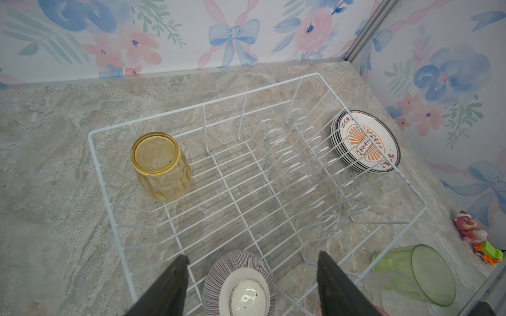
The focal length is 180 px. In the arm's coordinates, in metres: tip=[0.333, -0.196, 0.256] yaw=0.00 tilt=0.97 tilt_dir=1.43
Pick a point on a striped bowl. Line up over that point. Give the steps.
Striped bowl: pixel (238, 276)
Spot straight below the gripper: (219, 264)
Gap right in the picture ≈ 0.025 m
Gap up in the picture ≈ -0.013 m
Picture right, in the arm's axes = (cos(yaw), sin(yaw)) = (cos(0.00), sin(0.00)) = (1.000, 0.000)
Picture up, in the arm's axes = (-sin(yaw), cos(yaw)) = (0.000, 1.000)
Move = gap right × picture right + gap up × picture up = 0.025 × (1.000, 0.000) + (-0.013) × (0.000, 1.000) = (0.025, -0.013) m
Target = tip + move = (0.333, -0.196) + (0.025, -0.013) = (0.358, -0.209) m
Length of the move = √(0.025² + (-0.013)²) = 0.028 m
Already lined up (within 0.02 m)? 0.028 ≥ 0.02, so no
